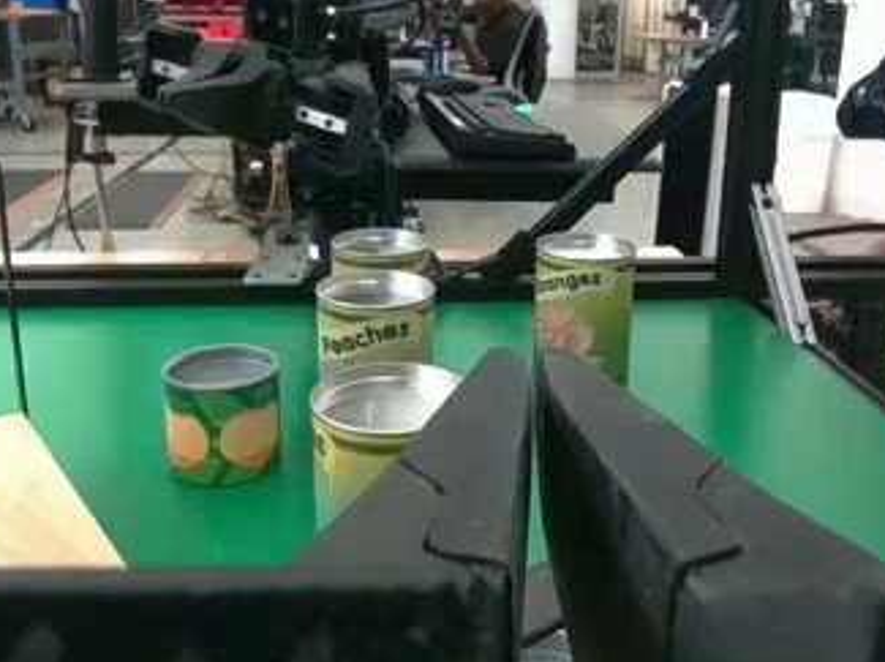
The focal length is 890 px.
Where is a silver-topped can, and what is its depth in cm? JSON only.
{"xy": [374, 303], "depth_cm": 50.7}
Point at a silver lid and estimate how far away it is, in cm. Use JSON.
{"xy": [379, 399], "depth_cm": 35.7}
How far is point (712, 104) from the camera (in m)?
0.865
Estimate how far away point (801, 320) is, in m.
0.712
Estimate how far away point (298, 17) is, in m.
0.591
